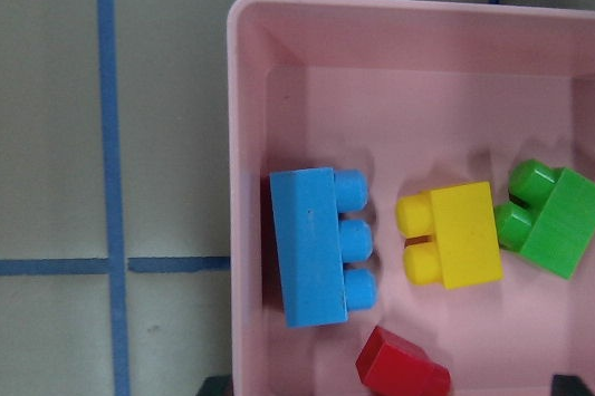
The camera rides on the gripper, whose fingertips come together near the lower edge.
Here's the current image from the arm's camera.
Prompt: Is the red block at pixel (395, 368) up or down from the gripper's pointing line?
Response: Move down.

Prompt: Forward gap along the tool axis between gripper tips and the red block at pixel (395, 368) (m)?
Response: Looks like 0.156 meters.

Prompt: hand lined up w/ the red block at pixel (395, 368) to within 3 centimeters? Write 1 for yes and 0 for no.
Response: 0

